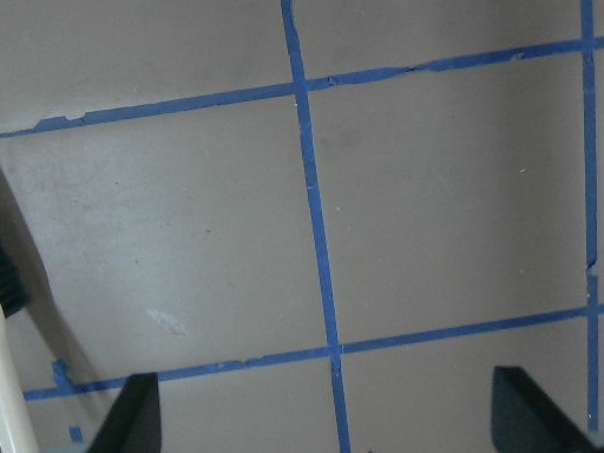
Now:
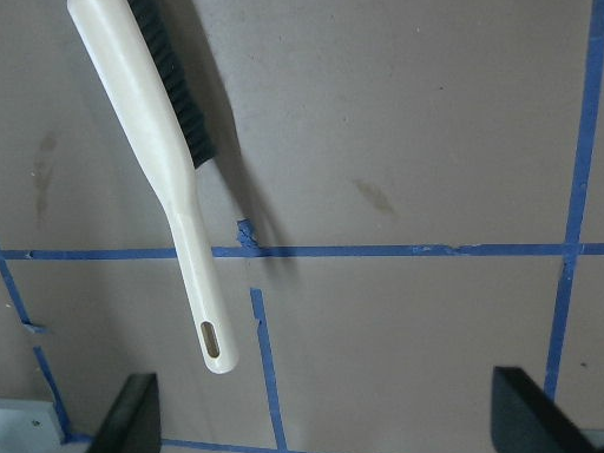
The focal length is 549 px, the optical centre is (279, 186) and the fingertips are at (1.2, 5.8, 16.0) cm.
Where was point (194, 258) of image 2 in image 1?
[3, 398]
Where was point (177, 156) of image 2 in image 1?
out of view
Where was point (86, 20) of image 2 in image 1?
out of view
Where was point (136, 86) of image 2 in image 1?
out of view
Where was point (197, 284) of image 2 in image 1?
[7, 422]
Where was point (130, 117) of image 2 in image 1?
out of view
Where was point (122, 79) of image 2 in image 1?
out of view
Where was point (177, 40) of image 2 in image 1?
out of view
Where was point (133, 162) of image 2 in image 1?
out of view
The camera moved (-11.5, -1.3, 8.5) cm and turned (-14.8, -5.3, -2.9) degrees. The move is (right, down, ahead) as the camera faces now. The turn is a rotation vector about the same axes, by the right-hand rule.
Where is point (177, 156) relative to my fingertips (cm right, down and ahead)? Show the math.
Same point in image 1: out of view, so can't triangulate
Estimated depth ≈ 31.5 cm
Right of the camera = (x - centre x) · depth / focal length = (177 - 279) · 31.5 / 549 = -5.9 cm
Down from the camera = (y - centre y) · depth / focal length = (156 - 186) · 31.5 / 549 = -1.7 cm
Offset = (right, down, depth) - fingertips = (-5.9, -1.7, 31.5) - (1.2, 5.8, 16.0) = (-7.1, -7.5, 15.5) cm
If I closed now, would that point be between the fingertips? no
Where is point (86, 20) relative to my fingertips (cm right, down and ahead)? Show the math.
Same point in image 1: out of view, so can't triangulate
Estimated depth ≈ 28.6 cm
Right of the camera = (x - centre x) · depth / focal length = (86 - 279) · 28.6 / 549 = -10.1 cm
Down from the camera = (y - centre y) · depth / focal length = (20 - 186) · 28.6 / 549 = -8.6 cm
Offset = (right, down, depth) - fingertips = (-10.1, -8.6, 28.6) - (1.2, 5.8, 16.0) = (-11.3, -14.4, 12.6) cm
If I closed now, would that point be between the fingertips? no
